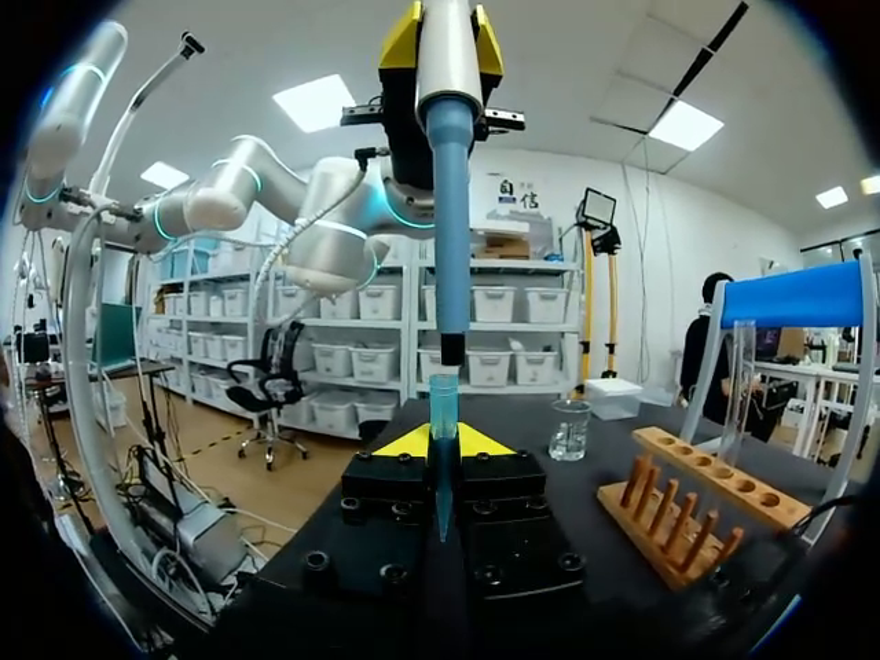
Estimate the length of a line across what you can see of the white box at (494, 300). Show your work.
Physical size ≈ 23.5 cm
Opposite edges: (494, 286), (494, 322)
Size in the image = 322 − 286 = 36 px
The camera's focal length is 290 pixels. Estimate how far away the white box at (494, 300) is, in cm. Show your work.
Distance = focal length × physical size / size in the image = 290 × 23.5 / 36 = 189.3 cm
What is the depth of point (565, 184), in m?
2.351
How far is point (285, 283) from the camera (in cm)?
245.1
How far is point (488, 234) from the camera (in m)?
2.084
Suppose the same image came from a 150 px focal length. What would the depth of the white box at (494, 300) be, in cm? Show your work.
Distance = focal length × physical size / size in the image = 150 × 23.5 / 36 = 97.9 cm
